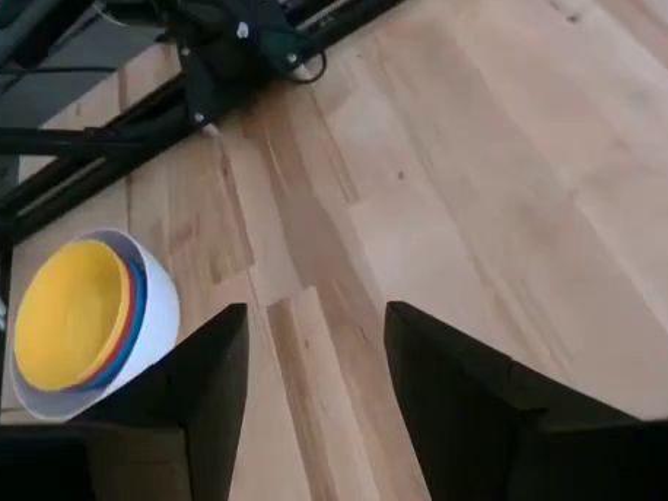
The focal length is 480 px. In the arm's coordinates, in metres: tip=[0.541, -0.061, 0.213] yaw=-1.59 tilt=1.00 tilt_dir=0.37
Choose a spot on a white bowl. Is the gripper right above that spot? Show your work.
White bowl: at (146, 343)
Spot straight below the gripper: (493, 435)
Gap right in the image ≈ -0.219 m
Gap up in the image ≈ 0.071 m
Image right, in the arm's axes = (cos(yaw), sin(yaw)) = (cos(-1.59), sin(-1.59)) = (-0.019, -1.000)
Image up, in the arm's axes = (-sin(yaw), cos(yaw)) = (1.000, -0.019)
Move = gap right × image right + gap up × image up = -0.219 × (-0.019, -1.000) + 0.071 × (1.000, -0.019) = (0.075, 0.218) m
Goal = tip + move = (0.541, -0.061) + (0.075, 0.218) = (0.616, 0.157) m
Distance to move = √(0.075² + 0.218²) = 0.231 m
Lined up (within 0.02 m)? 0.231 ≥ 0.02, so no
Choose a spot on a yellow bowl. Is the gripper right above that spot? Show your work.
Yellow bowl: at (69, 314)
Spot straight below the gripper: (493, 435)
Gap right in the image ≈ -0.299 m
Gap up in the image ≈ 0.105 m
Image right, in the arm's axes = (cos(yaw), sin(yaw)) = (cos(-1.59), sin(-1.59)) = (-0.019, -1.000)
Image up, in the arm's axes = (-sin(yaw), cos(yaw)) = (1.000, -0.019)
Move = gap right × image right + gap up × image up = -0.299 × (-0.019, -1.000) + 0.105 × (1.000, -0.019) = (0.111, 0.297) m
Goal = tip + move = (0.541, -0.061) + (0.111, 0.297) = (0.652, 0.236) m
Distance to move = √(0.111² + 0.297²) = 0.317 m
Lined up (within 0.02 m)? 0.317 ≥ 0.02, so no
